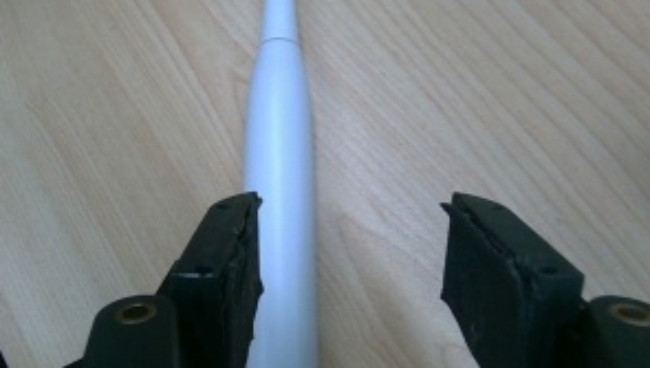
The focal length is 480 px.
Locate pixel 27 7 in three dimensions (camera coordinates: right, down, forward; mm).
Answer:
(-131, -78, 209)

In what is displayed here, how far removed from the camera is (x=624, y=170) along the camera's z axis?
0.171 m

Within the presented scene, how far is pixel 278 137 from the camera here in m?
0.161

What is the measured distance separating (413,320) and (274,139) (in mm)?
77

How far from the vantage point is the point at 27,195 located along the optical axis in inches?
7.19

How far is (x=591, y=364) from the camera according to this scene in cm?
6.2

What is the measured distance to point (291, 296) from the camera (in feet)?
0.484

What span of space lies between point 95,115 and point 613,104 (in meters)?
0.199

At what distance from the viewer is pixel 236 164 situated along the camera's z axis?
0.181 metres

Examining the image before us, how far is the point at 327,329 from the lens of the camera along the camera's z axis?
162 mm

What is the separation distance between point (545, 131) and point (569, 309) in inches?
4.88

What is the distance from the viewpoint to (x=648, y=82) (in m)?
0.181

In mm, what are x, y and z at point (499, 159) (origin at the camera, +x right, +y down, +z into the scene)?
(63, -9, 175)

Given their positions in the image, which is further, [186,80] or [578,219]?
[186,80]

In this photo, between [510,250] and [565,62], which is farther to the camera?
[565,62]

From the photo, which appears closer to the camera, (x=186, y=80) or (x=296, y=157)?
(x=296, y=157)

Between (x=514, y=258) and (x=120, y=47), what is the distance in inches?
7.23

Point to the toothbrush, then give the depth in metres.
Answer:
[283,155], 0.159 metres
